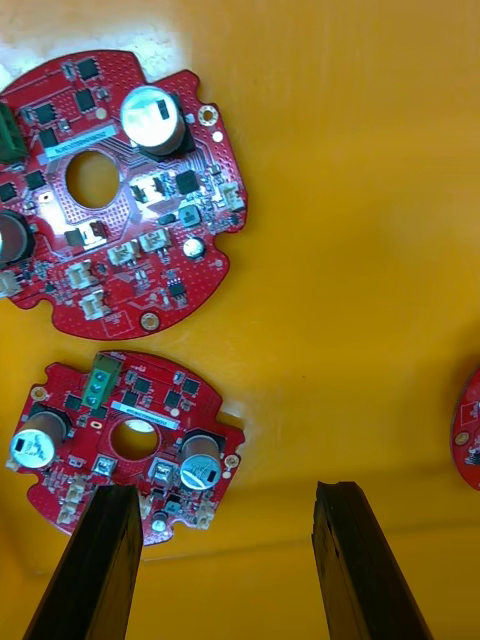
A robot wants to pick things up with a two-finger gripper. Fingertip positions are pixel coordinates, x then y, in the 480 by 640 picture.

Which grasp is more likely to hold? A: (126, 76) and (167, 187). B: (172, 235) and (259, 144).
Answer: A

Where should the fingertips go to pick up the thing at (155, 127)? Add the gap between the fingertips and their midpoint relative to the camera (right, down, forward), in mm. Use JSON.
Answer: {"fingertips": [[114, 172], [204, 82]], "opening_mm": 38, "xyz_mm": [-22, -55, 118]}

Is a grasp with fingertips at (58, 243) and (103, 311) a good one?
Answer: No

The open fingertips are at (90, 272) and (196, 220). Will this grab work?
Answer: Yes

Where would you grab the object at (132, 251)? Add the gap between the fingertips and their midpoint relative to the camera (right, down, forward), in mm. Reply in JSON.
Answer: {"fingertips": [[122, 205], [160, 286]], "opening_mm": 29, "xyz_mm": [-29, -21, 128]}

